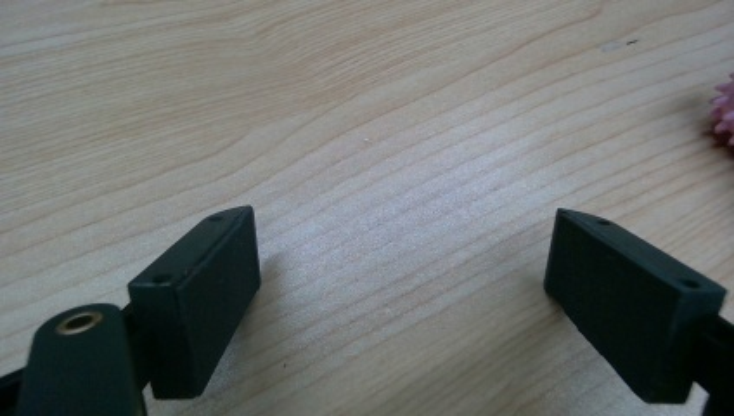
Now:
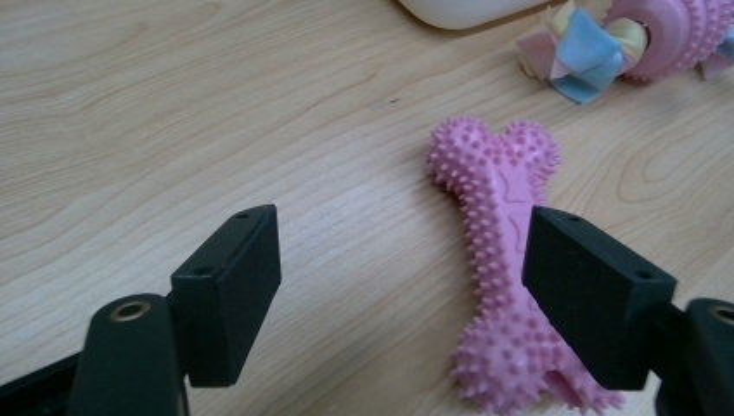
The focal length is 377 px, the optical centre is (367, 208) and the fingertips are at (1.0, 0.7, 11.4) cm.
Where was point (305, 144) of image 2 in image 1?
[525, 86]
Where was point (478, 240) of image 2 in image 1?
out of view
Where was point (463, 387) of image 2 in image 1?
out of view
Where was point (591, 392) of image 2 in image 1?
out of view
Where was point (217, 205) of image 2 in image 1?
[421, 150]
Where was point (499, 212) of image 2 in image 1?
out of view
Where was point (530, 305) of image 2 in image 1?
out of view
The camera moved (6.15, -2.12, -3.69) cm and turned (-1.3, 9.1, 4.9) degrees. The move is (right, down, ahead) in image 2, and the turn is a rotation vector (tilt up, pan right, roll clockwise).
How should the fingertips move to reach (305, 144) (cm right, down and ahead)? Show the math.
In image 1: (525, 86)
Lens distortion: small
With the camera's turn undone = (525, 86) rotated by (1.3, -9.1, -4.9) degrees = (449, 73)
Shift in x = 449 - 305 = 144 px
Pixels from centre = 449 - 367 = 82 px
Depth = (focal length * move right - pixels from centre * move ahead) / shift = (377 * 6.15 - 82 * (-3.69)) / 144 = (2318.55 - (-302.58)) / 144 = 2621.13 / 144 = 18.2 cm
Right of the camera = (x - centre x) * depth / focal length = (305 - 367) * 18.2 / 377 = -3.0 cm
Down from the camera = (y - centre y) * depth / focal length = (144 - 208) * 18.2 / 377 = -3.1 cm
Offset = (right, down, depth) - fingertips = (-3.0, -3.1, 18.2) - (1.0, 0.7, 11.4) = (-4.0, -3.8, 6.8) cm
Would the fingertips close on that exact spot? no
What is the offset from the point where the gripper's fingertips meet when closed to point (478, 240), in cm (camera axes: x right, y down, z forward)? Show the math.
In image 1: out of view, so can't triangulate
Depth by eye ≈ 14.6 cm
Right of the camera = (x - centre x) * depth / focal length = (478 - 367) * 14.6 / 377 = 4.3 cm
Down from the camera = (y - centre y) * depth / focal length = (240 - 208) * 14.6 / 377 = 1.2 cm
Offset = (right, down, depth) - fingertips = (4.3, 1.2, 14.6) - (1.0, 0.7, 11.4) = (3.3, 0.5, 3.2) cm
Would the fingertips close on that exact spot? no
